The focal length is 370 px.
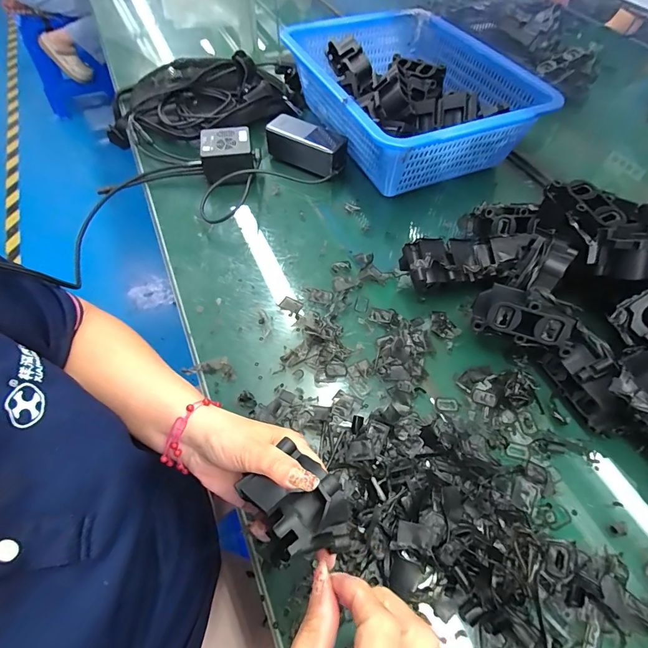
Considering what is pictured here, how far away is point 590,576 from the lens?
0.312 m

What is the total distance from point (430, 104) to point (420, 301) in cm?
30.8

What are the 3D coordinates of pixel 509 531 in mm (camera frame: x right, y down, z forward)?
(160, 180, 321)

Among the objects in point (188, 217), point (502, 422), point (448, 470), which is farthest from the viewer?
point (188, 217)

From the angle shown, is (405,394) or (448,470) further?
(405,394)

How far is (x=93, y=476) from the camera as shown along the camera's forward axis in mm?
254

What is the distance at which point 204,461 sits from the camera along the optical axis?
0.941 feet

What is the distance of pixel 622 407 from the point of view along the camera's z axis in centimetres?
35.7

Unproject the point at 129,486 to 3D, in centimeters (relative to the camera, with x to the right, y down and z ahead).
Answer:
(-14.4, 12.0, 27.4)

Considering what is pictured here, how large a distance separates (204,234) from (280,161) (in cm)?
20.6

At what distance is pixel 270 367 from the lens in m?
0.417

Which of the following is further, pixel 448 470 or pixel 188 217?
pixel 188 217

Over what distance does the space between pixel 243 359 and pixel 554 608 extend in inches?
14.10

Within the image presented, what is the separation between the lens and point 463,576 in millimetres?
304

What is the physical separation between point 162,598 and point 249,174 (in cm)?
53.9

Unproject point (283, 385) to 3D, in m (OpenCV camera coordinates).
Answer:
(-0.044, 0.067, 0.403)

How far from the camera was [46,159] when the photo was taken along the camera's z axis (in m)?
2.202

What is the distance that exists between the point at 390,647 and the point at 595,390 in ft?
1.068

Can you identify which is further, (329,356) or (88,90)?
(88,90)

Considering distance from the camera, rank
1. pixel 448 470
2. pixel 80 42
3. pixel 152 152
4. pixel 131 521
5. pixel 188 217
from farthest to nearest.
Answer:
1. pixel 80 42
2. pixel 152 152
3. pixel 188 217
4. pixel 448 470
5. pixel 131 521

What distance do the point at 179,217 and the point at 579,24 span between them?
122.6cm

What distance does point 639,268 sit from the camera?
370 mm

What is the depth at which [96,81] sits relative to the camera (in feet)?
7.218
